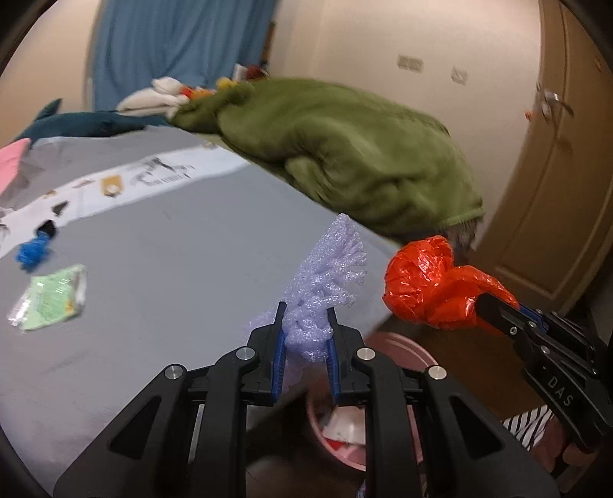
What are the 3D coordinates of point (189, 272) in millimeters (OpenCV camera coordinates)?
(-158, 30, 288)

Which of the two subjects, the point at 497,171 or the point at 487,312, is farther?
the point at 497,171

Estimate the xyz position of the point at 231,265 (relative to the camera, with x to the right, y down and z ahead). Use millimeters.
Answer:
(-104, 21, 313)

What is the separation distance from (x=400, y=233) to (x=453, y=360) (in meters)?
0.607

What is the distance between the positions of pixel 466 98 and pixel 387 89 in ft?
1.787

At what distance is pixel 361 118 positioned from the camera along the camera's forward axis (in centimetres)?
47.4

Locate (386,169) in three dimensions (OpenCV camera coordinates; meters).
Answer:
(0.140, -0.143, 0.384)

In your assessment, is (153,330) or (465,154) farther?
(465,154)

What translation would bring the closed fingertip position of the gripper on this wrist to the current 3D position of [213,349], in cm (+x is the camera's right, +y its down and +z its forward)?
(-9.4, 6.7, 8.0)

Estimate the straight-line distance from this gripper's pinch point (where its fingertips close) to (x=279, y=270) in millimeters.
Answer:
191

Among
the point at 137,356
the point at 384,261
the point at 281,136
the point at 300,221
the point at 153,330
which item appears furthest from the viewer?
the point at 281,136

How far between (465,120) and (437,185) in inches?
41.70

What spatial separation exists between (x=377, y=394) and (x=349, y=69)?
1.912 m

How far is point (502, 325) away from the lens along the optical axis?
4.20 inches

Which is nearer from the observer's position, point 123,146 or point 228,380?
point 228,380

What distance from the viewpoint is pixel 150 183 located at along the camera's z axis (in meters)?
0.482

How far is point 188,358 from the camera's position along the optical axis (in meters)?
0.195

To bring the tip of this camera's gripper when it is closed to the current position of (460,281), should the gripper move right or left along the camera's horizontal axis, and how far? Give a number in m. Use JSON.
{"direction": "right", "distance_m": 0.115}

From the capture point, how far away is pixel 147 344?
192 millimetres

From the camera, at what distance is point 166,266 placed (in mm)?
286

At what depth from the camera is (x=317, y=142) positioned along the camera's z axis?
0.433 m

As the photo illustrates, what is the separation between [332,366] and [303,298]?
0.108 feet

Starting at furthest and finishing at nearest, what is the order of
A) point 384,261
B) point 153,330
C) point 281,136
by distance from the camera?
point 281,136 → point 384,261 → point 153,330

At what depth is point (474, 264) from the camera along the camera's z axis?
2.814 ft

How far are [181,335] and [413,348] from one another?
378 millimetres

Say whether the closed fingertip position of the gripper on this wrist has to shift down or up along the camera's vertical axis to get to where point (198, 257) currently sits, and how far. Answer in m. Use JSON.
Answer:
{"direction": "up", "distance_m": 0.024}

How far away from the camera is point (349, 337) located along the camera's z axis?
0.088m
